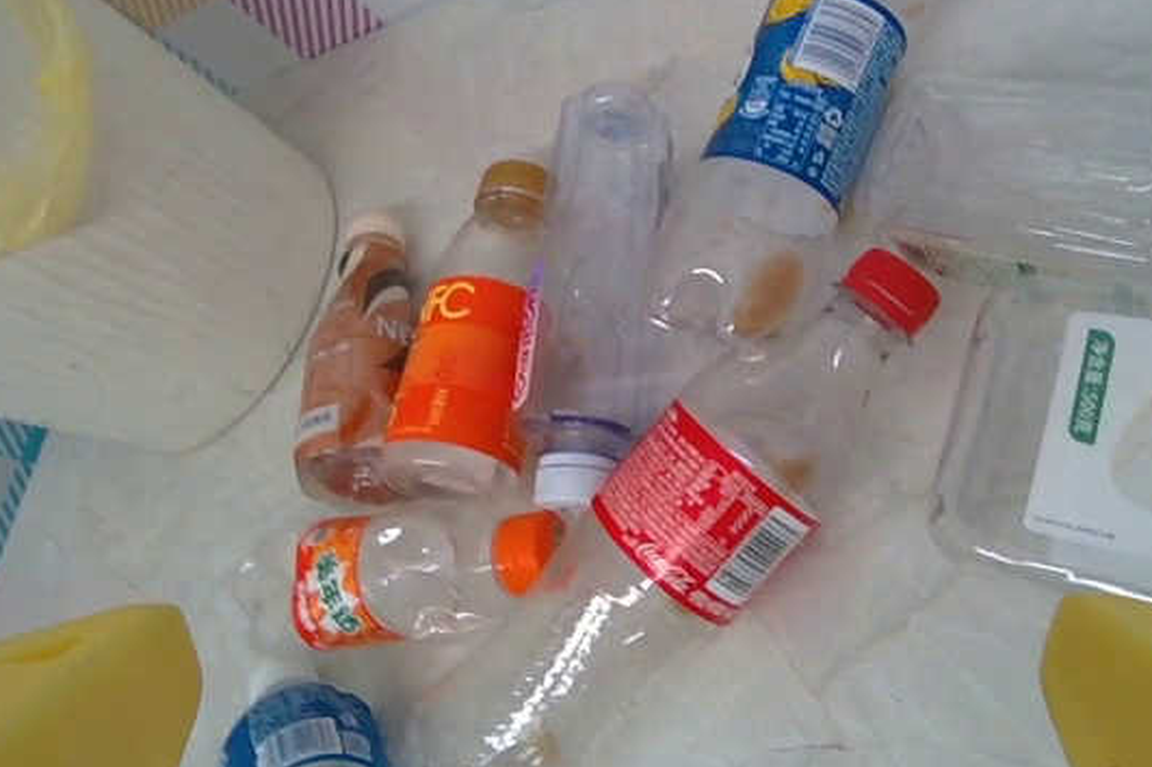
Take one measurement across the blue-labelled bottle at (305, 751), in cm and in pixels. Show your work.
Real span ~ 6.2 cm
Edge pixels: (221, 751), (384, 751)
Span in pixels = 384 - 221 = 163 px
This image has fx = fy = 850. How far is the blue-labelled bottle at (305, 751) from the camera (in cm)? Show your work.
Depth = focal length * real span / span in pixels = 850 * 6.2 / 163 = 32.3 cm
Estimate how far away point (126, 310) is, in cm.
42.5
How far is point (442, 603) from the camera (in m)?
0.324
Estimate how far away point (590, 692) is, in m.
0.280
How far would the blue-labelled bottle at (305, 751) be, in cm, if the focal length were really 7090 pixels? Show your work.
Depth = focal length * real span / span in pixels = 7090 * 6.2 / 163 = 269.7 cm
